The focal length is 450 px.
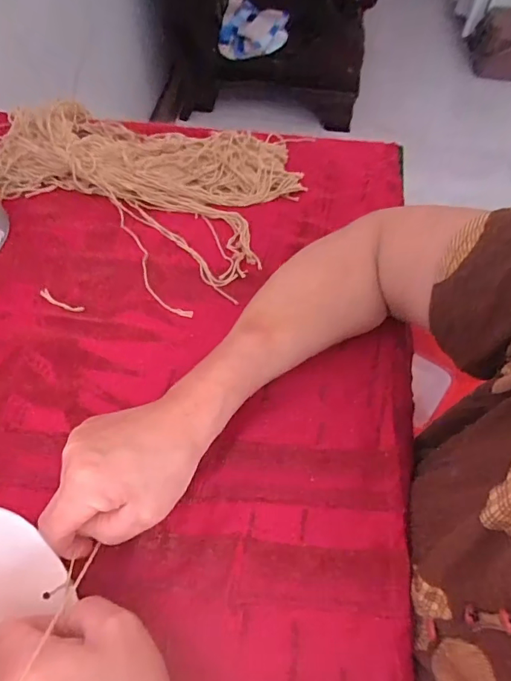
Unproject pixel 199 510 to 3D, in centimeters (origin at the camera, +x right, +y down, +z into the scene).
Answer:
(-3.9, 12.1, 32.1)

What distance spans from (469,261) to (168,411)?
0.708 feet

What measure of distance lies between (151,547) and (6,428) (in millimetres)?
152

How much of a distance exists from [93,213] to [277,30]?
150.3 centimetres

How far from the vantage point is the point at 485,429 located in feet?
0.90

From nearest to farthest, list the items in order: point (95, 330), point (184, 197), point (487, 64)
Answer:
point (95, 330), point (184, 197), point (487, 64)

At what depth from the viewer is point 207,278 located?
43.1cm

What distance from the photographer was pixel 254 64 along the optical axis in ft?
5.82

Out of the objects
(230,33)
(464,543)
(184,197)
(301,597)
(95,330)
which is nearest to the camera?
(464,543)

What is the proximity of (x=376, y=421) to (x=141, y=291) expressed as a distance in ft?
0.78

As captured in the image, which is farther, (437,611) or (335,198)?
(335,198)

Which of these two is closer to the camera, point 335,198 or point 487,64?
point 335,198

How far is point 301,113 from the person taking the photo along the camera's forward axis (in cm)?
205.7

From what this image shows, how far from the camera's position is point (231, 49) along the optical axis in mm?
1605

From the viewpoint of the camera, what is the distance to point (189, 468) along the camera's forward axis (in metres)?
0.29

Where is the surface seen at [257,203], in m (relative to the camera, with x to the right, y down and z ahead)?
(0.002, -0.145, 0.481)

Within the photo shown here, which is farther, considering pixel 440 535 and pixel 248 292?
pixel 248 292

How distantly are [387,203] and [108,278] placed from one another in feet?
0.99

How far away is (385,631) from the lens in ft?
0.92

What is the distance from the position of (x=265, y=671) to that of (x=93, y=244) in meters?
0.39

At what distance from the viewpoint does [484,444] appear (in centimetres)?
27.1

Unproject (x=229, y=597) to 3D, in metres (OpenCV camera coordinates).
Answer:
(-0.017, 0.166, 0.291)

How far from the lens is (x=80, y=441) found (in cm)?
28.0
